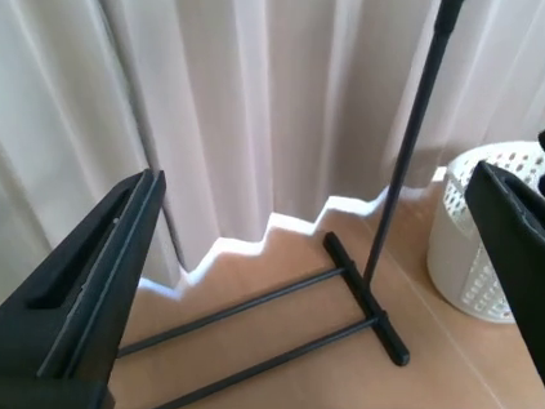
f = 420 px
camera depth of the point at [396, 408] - 94.0 centimetres.
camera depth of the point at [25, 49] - 62.8 centimetres.
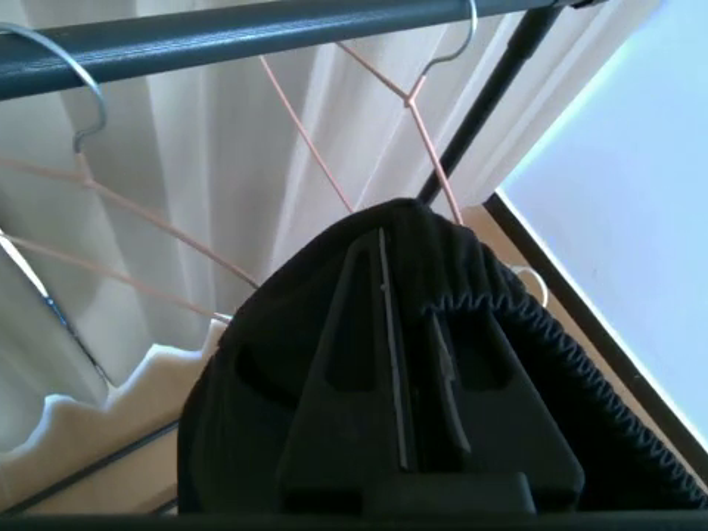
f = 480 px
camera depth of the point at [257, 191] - 86.5 centimetres.
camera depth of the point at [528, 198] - 170.0 centimetres.
